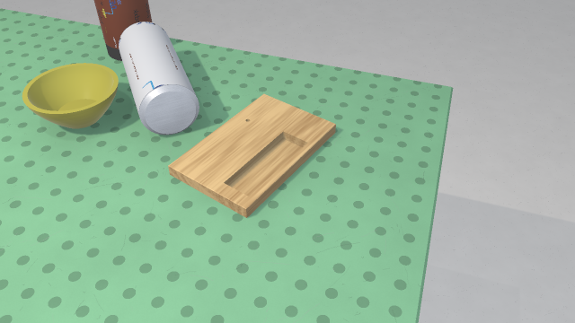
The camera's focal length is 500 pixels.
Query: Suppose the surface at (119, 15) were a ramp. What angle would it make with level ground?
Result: about 90 deg
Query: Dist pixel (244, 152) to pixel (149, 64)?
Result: about 12.3 centimetres
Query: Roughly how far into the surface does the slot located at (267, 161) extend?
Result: about 0.8 centimetres
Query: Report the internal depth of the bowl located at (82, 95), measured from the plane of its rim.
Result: about 2.8 centimetres
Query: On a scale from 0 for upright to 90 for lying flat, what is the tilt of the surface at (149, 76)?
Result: about 69 deg
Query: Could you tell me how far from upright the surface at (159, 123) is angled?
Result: about 0 deg
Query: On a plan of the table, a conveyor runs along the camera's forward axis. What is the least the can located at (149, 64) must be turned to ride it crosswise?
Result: about 68 deg
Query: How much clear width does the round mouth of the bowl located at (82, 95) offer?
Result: about 7.5 centimetres
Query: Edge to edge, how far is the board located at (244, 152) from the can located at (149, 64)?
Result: about 2.3 centimetres
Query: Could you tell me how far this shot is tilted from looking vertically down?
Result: about 48 deg
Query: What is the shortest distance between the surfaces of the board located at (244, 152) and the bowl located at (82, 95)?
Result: about 8.9 centimetres
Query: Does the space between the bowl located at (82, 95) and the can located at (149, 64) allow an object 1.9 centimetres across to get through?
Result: no
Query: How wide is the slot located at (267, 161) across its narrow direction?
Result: about 2.7 centimetres
